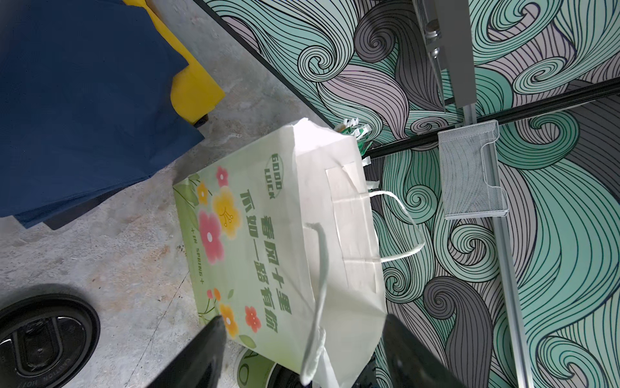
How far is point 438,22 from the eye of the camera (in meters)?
0.31

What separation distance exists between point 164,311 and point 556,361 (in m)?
0.90

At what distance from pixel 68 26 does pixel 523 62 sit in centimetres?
86.5

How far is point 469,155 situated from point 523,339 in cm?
49.5

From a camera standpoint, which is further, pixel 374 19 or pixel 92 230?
pixel 374 19

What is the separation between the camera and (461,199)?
0.67 metres

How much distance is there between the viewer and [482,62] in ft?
1.80

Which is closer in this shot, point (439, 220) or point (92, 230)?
point (92, 230)

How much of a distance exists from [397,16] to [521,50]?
31.7cm

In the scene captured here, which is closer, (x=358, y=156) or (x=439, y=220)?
(x=358, y=156)

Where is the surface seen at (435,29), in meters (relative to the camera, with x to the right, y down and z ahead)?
(0.195, -0.237, 0.324)

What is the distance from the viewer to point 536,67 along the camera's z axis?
1.795ft

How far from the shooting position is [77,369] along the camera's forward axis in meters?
0.23

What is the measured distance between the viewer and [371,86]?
2.121 ft

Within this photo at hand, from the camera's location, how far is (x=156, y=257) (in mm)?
312

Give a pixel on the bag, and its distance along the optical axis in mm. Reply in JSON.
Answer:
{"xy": [255, 242], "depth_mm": 207}

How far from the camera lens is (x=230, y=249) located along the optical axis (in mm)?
244

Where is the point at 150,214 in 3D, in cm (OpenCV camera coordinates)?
(-22.3, 2.0, 31.3)
